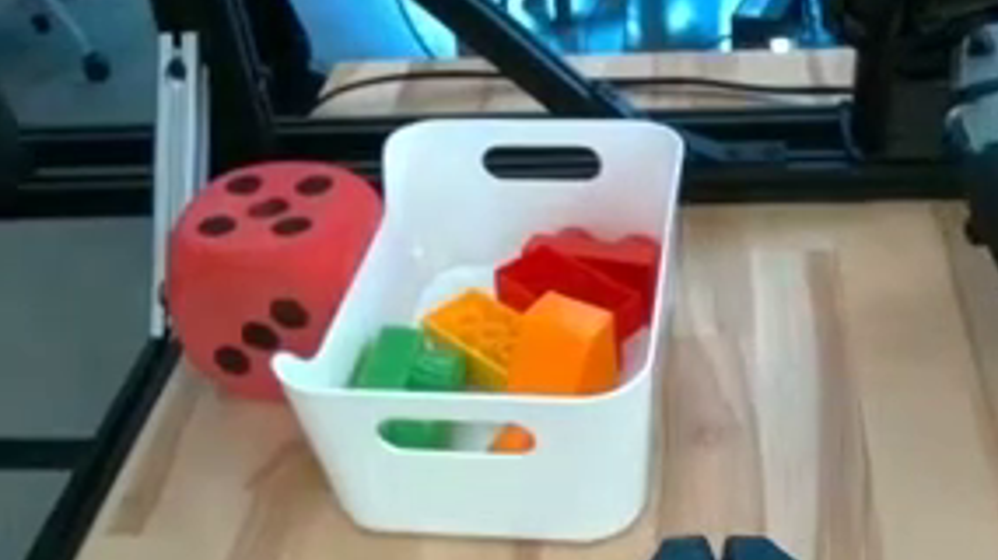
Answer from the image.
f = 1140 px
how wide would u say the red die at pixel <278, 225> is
3.0 inches.
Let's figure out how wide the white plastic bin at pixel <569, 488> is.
5.5 inches.
